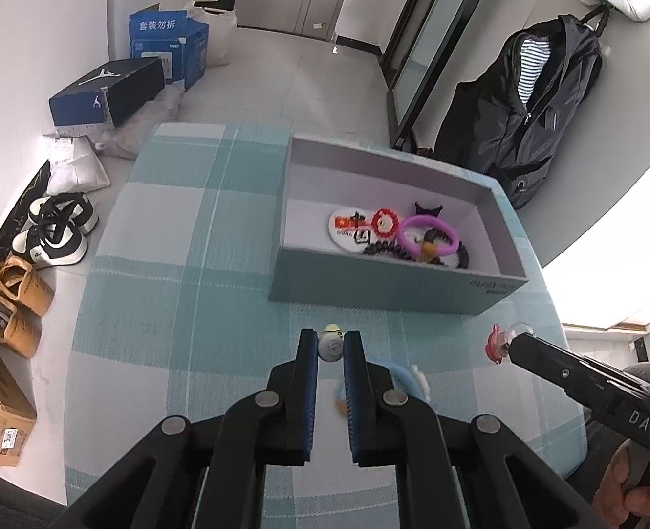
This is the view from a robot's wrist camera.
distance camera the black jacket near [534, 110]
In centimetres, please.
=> 36.2
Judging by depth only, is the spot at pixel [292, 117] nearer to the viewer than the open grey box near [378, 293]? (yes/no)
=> no
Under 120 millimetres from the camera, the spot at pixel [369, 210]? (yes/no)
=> no
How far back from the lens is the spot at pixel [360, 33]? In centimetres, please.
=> 179.2
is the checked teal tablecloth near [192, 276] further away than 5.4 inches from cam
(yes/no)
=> yes
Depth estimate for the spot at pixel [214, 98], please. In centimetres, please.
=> 104.9
